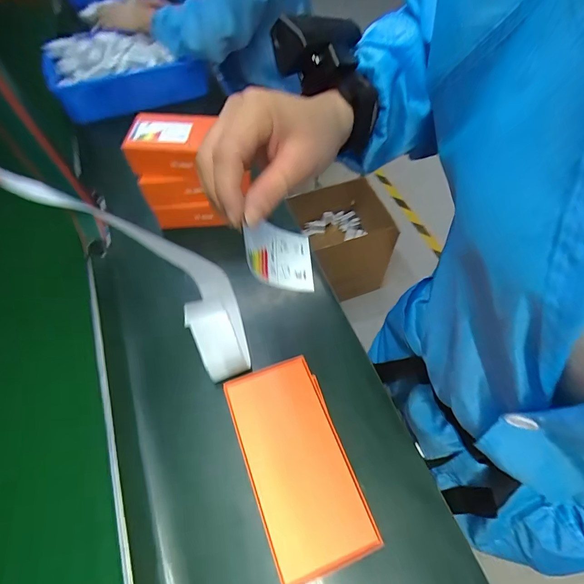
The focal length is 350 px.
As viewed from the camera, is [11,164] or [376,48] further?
[11,164]

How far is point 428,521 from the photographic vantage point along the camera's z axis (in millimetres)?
458

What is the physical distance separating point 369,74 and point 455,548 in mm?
533

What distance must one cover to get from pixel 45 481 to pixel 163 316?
36.4cm

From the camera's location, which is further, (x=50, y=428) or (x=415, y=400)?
(x=50, y=428)

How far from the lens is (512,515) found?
0.400m

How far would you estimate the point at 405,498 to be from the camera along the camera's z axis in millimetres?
472

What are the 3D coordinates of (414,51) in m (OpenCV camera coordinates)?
(0.094, -0.185, 0.273)

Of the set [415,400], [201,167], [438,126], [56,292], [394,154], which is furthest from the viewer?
[56,292]

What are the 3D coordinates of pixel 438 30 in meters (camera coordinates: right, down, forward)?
(0.095, -0.170, 0.230)

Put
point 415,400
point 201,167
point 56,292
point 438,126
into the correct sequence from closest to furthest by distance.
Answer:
point 201,167, point 438,126, point 415,400, point 56,292

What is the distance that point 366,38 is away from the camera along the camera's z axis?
290 mm

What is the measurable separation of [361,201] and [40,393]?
962mm

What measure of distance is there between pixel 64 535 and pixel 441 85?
850mm

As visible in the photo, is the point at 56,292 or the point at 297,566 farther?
the point at 56,292

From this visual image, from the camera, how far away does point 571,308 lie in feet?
0.547

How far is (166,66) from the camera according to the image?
0.871m

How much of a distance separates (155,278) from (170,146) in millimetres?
240

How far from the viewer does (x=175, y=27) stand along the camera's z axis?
2.858ft

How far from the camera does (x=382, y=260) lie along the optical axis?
1.266 meters

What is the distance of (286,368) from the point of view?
0.378 meters

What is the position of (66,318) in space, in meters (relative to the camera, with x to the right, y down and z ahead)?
(-0.428, 0.050, 0.672)

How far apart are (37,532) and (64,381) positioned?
0.832 ft
